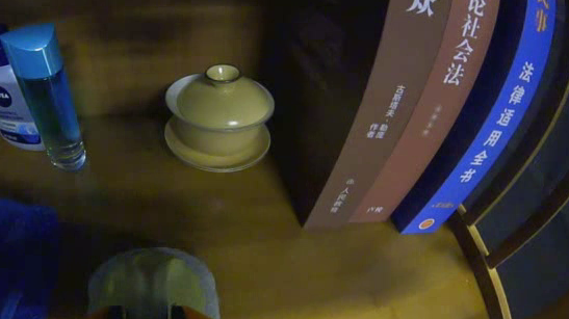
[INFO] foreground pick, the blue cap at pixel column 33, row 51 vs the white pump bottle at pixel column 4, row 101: blue cap
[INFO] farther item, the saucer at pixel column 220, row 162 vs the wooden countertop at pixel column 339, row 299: saucer
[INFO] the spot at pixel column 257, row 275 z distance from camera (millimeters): 210
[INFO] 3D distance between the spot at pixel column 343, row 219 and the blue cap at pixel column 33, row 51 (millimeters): 248
